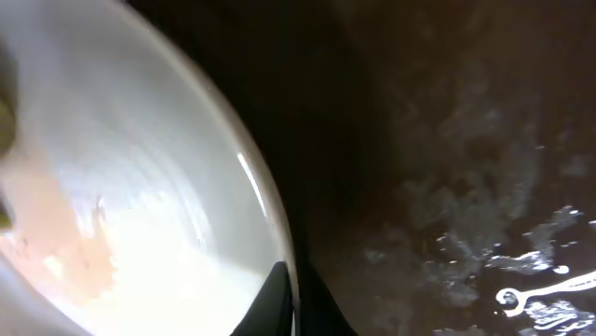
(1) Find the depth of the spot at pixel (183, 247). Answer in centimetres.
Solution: 10.5cm
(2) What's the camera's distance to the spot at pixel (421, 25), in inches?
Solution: 2.6in
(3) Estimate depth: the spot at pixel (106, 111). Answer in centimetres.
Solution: 9.4cm
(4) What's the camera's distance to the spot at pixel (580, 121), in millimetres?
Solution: 63mm
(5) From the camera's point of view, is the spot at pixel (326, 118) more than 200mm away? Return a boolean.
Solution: false
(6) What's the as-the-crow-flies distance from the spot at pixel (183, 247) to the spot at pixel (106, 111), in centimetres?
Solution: 5.1cm
